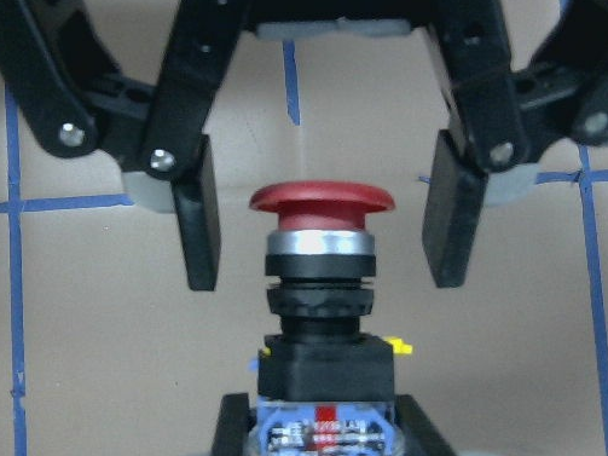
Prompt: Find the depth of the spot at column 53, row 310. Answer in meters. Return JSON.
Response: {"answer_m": 0.453}

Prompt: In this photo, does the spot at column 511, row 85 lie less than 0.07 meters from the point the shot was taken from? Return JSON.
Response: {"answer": false}

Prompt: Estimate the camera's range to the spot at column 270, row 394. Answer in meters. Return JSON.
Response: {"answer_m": 0.139}

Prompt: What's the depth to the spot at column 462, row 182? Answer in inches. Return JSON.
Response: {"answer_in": 5.0}

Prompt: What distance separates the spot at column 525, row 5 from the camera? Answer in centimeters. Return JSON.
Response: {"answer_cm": 47.9}

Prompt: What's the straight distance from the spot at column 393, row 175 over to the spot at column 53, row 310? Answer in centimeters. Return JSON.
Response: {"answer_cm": 30.1}

